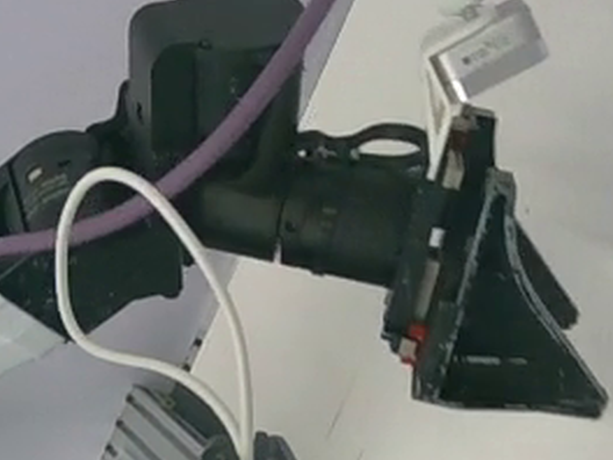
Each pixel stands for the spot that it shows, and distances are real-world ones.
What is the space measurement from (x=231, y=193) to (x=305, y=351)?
1.383 ft

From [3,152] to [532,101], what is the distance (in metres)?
0.461

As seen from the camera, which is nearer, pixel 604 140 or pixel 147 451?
pixel 604 140

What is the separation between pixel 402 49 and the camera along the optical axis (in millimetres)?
824

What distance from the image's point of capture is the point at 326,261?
0.401m

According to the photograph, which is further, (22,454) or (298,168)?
(22,454)

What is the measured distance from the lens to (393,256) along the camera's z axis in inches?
15.58

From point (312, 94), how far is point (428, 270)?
21.52 inches

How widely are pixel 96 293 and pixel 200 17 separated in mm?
121

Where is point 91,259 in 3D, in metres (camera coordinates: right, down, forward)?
(-0.089, 0.012, 0.372)

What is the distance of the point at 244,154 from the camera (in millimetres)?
382

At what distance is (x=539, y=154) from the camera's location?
68.7cm

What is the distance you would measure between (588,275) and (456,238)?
288 millimetres

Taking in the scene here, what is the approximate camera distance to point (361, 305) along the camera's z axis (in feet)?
2.508

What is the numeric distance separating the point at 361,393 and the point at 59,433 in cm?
40.0

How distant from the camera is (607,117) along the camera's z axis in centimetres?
65.8

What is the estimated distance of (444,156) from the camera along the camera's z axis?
0.385m

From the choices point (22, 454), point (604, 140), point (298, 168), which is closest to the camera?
point (298, 168)

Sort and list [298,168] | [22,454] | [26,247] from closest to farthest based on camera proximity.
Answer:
1. [26,247]
2. [298,168]
3. [22,454]

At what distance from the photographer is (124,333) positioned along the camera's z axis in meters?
0.966

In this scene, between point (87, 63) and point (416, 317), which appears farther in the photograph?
point (87, 63)

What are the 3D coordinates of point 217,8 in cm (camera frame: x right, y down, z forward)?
(-3.5, -8.6, 36.5)

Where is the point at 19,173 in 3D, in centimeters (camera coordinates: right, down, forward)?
(-12.3, -2.5, 38.9)
